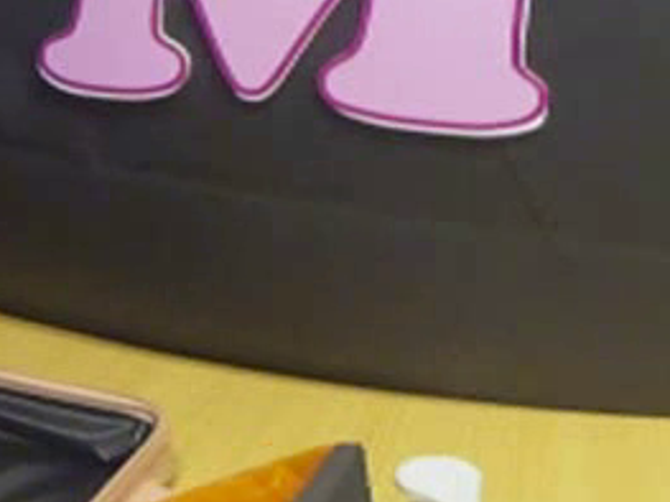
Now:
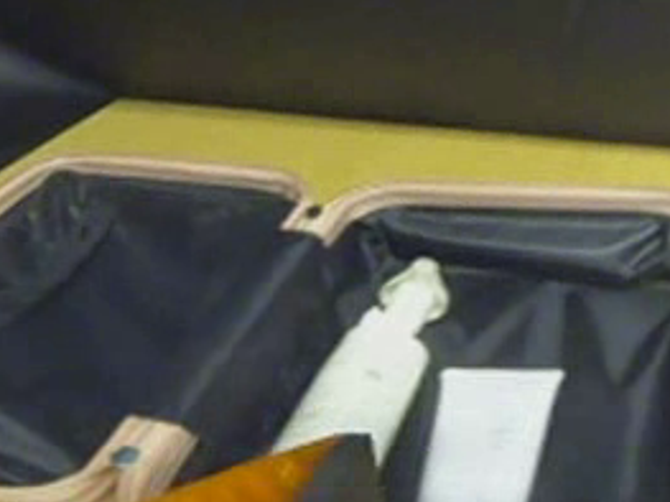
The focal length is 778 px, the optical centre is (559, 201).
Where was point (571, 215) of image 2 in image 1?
[76, 408]
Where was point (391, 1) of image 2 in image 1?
out of view
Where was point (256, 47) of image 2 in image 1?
out of view
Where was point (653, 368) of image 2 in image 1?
out of view
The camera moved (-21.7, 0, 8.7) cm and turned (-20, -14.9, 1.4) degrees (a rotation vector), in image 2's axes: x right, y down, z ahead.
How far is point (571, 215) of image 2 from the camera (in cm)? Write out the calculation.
In image 1: (76, 408)
Lens distortion: too large to triangulate
Estimated depth ≈ 44.1 cm
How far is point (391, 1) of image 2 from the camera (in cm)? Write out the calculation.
In image 1: out of view, so can't triangulate
Estimated depth ≈ 52.3 cm
